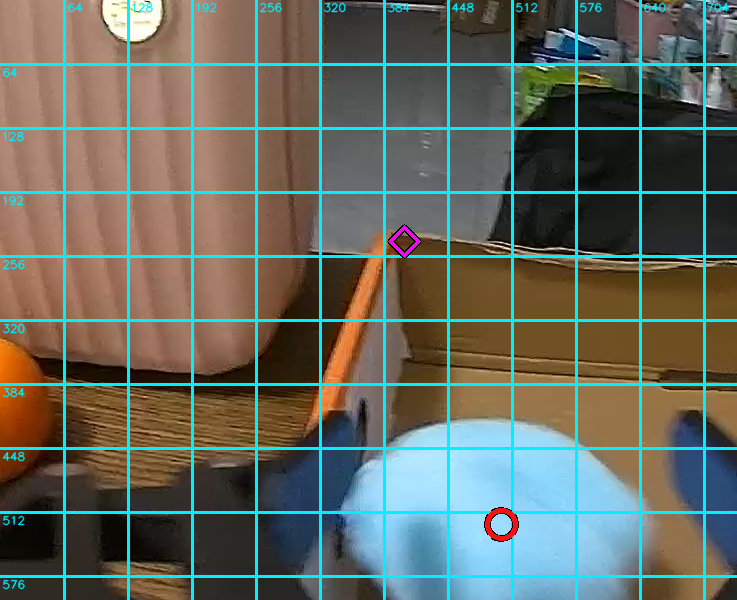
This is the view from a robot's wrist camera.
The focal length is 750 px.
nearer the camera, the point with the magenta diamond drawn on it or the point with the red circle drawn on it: the point with the red circle drawn on it
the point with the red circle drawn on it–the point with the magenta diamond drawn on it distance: 157mm
